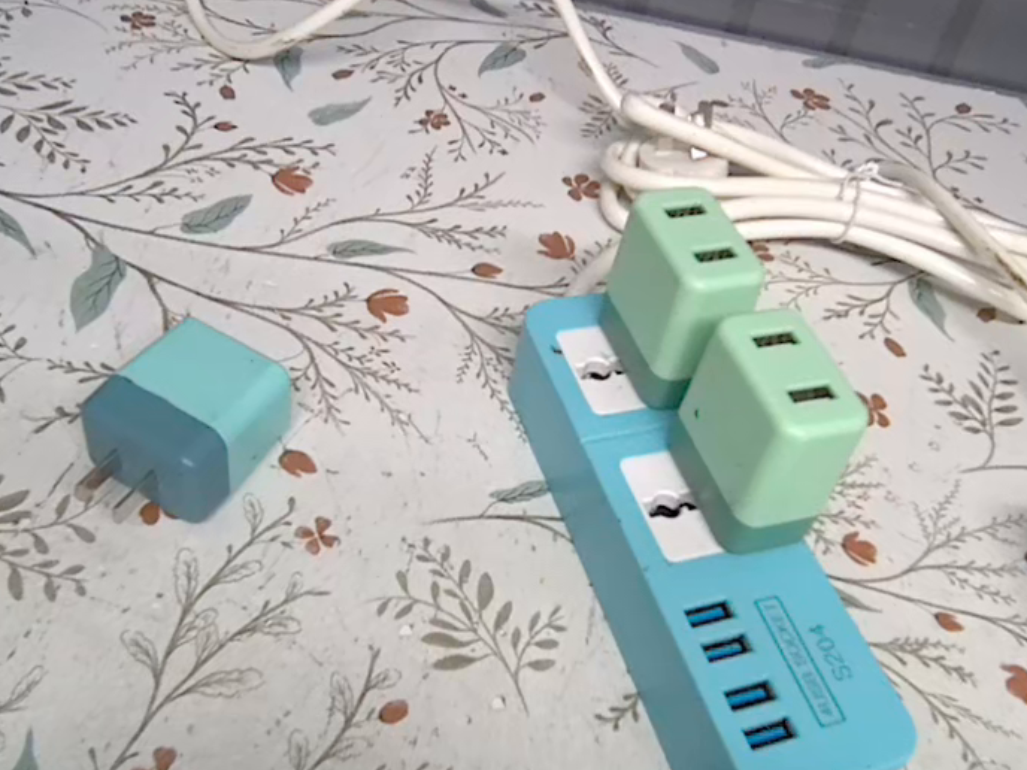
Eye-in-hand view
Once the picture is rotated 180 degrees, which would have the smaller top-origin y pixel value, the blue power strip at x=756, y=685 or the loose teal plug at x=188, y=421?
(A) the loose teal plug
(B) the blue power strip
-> B
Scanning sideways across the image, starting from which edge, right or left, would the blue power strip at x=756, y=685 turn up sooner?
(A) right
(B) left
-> A
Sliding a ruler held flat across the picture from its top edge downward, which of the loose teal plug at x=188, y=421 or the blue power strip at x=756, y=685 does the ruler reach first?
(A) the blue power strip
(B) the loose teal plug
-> B
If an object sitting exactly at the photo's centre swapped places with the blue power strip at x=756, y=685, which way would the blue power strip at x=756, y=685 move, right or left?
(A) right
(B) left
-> B
